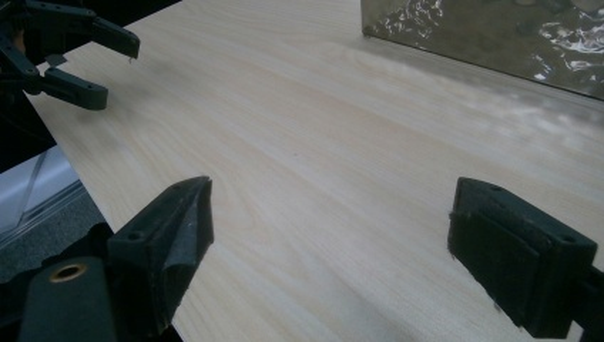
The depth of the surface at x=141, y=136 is 27 centimeters.
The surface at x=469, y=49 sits 25 centimeters from the camera.
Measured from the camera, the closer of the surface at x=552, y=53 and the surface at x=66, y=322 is the surface at x=66, y=322.
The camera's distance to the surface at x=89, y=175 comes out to 25 centimeters.
